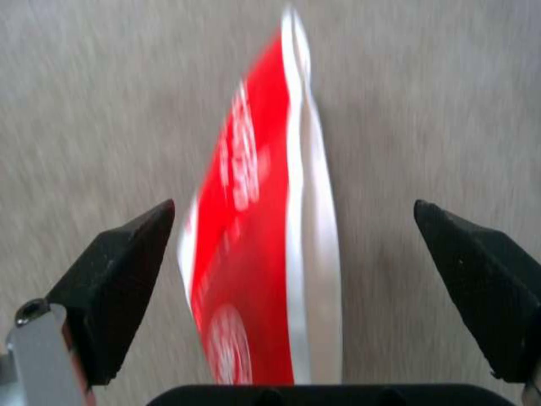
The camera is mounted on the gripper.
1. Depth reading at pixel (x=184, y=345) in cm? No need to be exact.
It's roughly 17 centimeters from the lens.
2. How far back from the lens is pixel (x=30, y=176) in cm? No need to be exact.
About 22 centimeters.
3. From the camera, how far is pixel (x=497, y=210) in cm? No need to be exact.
I'd say 19 centimeters.
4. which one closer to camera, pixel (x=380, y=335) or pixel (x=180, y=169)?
pixel (x=380, y=335)
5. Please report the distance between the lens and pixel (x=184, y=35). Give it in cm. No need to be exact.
The depth is 28 centimeters.
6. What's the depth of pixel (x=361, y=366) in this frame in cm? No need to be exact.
Depth: 16 centimeters.
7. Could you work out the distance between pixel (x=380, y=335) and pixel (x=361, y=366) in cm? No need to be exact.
Close to 2 centimeters.
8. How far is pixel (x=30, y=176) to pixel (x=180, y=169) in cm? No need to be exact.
Roughly 12 centimeters.
